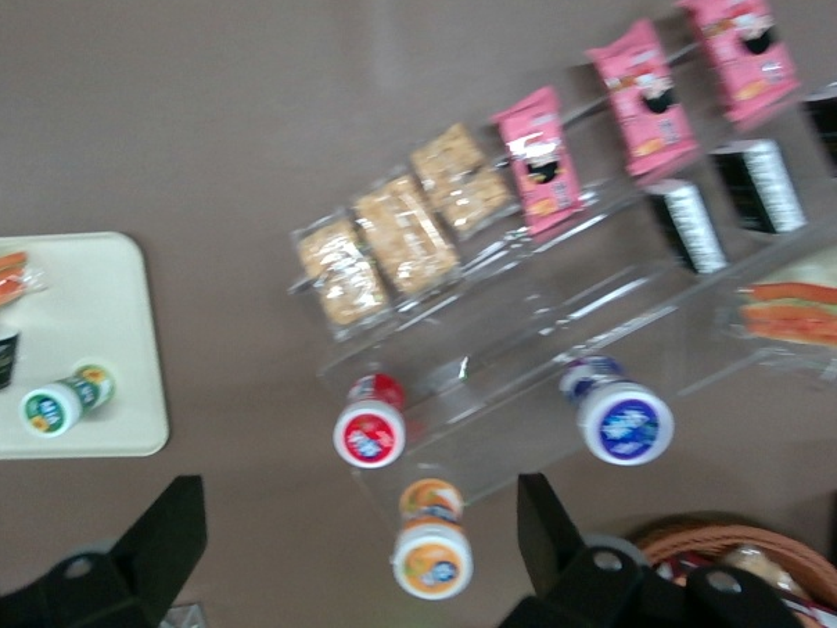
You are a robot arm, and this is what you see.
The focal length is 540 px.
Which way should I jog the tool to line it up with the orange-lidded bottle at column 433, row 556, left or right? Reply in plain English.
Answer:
Easy: right.
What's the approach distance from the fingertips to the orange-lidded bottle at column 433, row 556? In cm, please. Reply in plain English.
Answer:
Looks like 21.1 cm.
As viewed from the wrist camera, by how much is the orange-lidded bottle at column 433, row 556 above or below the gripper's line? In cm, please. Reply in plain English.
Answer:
16.4 cm down in the wrist view.
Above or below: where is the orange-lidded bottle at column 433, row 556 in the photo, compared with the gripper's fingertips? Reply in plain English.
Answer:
In the photo, the orange-lidded bottle at column 433, row 556 is below the gripper's fingertips.
